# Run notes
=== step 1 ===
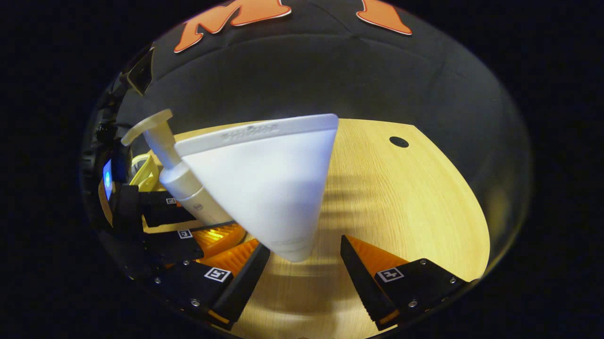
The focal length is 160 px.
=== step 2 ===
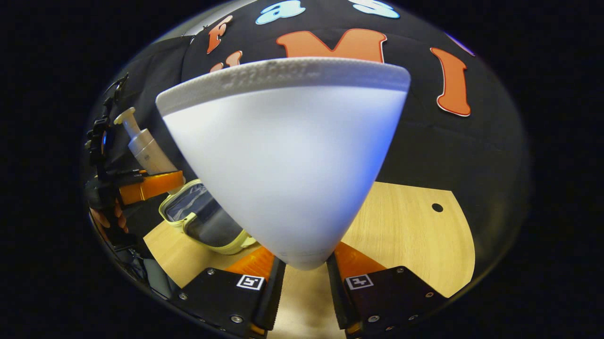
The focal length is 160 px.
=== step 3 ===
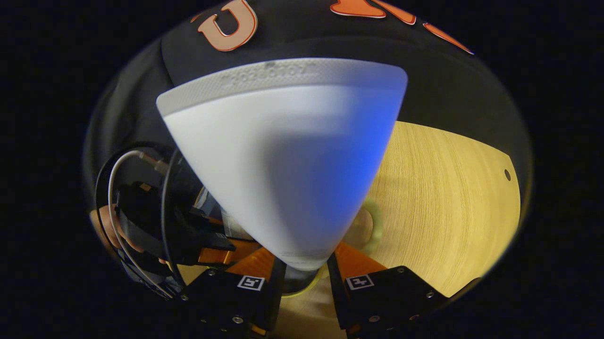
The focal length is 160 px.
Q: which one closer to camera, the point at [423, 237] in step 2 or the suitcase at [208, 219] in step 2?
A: The point at [423, 237] in step 2.
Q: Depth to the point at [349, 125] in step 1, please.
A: 39.8 centimeters.
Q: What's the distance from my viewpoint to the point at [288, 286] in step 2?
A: 28.5 centimeters.
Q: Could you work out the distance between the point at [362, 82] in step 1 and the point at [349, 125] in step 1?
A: 15.3 centimeters.
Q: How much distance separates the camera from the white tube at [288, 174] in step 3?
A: 4.5 centimeters.
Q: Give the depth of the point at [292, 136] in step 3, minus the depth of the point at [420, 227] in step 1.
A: -12.3 centimeters.
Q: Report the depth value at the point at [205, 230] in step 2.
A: 42.9 centimeters.
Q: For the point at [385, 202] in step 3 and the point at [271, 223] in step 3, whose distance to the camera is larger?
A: The point at [385, 202] in step 3.
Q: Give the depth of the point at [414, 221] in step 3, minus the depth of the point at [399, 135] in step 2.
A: -21.1 centimeters.
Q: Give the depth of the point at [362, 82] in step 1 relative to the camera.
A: 31.8 centimeters.
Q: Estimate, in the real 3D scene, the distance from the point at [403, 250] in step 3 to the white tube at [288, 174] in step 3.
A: 28.2 centimeters.
